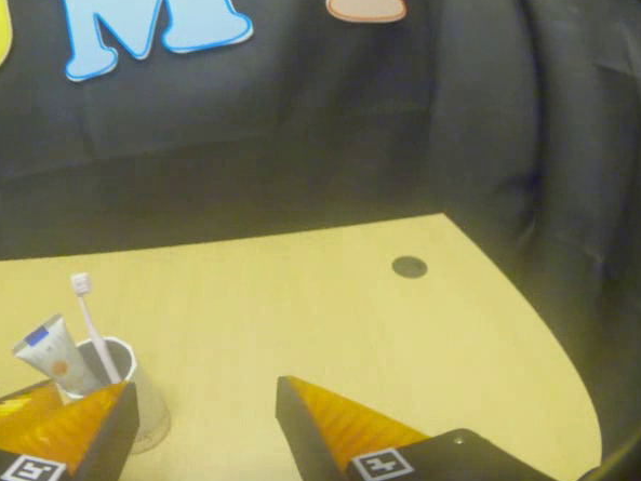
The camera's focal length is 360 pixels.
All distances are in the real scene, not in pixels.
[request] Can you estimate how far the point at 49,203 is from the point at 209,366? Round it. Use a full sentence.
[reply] The straight-line distance between the point at 209,366 and the point at 49,203 is 49 centimeters.
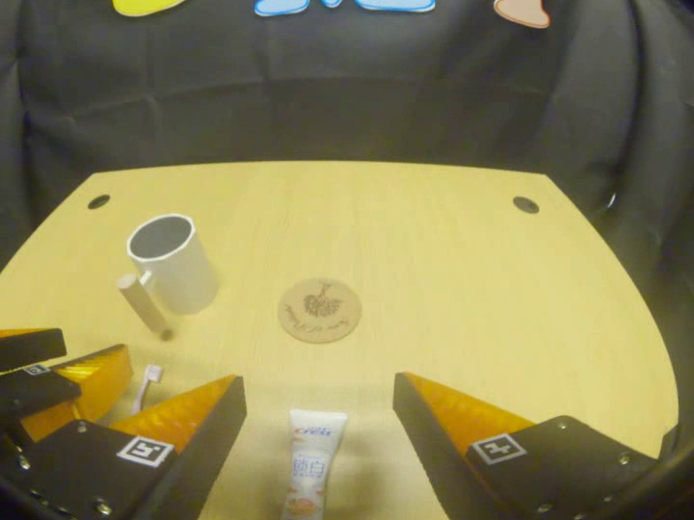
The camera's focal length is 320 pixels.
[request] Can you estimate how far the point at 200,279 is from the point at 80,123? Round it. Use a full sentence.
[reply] The straight-line distance between the point at 80,123 and the point at 200,279 is 75 centimeters.
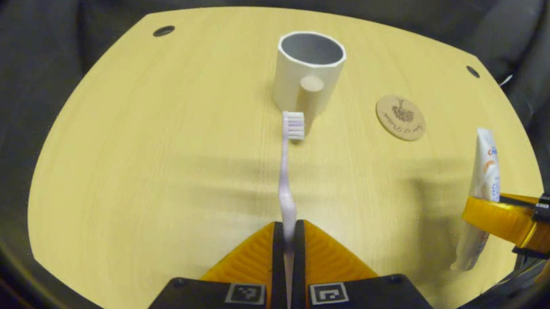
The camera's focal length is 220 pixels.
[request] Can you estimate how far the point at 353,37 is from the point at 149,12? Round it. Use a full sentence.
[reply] The straight-line distance between the point at 149,12 and the point at 353,37 is 66 centimeters.
